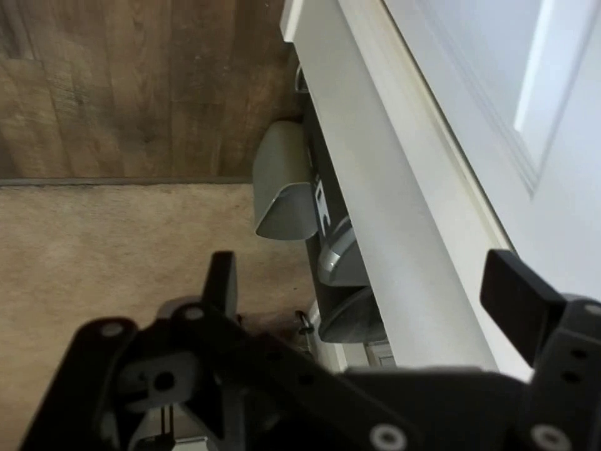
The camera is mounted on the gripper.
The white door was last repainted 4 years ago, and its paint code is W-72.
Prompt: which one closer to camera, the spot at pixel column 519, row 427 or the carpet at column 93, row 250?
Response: In the comparison between the spot at pixel column 519, row 427 and the carpet at column 93, row 250, the closer to the camera is the spot at pixel column 519, row 427.

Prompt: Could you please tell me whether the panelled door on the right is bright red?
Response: No, it's white.

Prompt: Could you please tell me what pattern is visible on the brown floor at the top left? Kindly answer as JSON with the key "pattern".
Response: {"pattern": "wood grain planks"}

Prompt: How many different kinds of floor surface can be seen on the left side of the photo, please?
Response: There are two kinds of floor surface.

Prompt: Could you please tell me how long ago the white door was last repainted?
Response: 4 years ago

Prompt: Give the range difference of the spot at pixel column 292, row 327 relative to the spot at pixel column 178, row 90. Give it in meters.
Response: How much farther the spot at pixel column 292, row 327 is than the spot at pixel column 178, row 90 from the camera: 1.58 metres.

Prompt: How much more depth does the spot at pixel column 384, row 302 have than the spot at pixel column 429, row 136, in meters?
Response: Relative to the camera, the spot at pixel column 384, row 302 is deeper than the spot at pixel column 429, row 136 by 0.15 metres.

